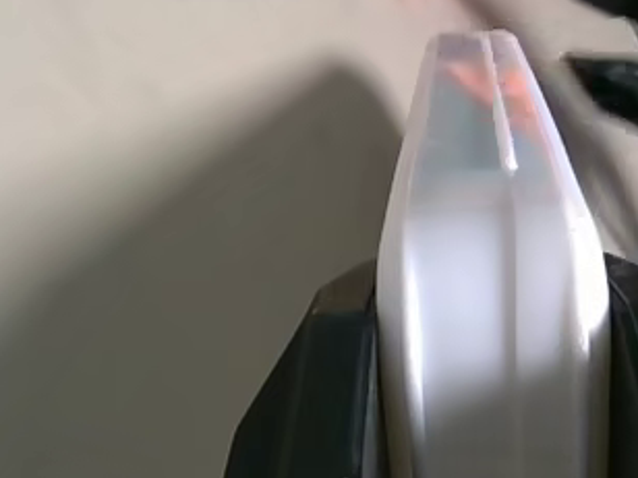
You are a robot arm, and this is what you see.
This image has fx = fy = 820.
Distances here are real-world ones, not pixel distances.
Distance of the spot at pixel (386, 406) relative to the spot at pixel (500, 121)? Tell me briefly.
Looks like 2.0 inches.
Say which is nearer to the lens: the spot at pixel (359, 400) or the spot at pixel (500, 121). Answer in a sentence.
The spot at pixel (359, 400) sits closer.
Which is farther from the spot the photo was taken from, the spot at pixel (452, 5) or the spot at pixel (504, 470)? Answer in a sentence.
The spot at pixel (452, 5) sits farther back.
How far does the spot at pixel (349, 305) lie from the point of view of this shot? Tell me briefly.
About 4.3 inches.
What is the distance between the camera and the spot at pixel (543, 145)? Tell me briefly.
Estimated at 4.7 inches.
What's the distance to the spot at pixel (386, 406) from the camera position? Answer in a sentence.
That's 4.1 inches.
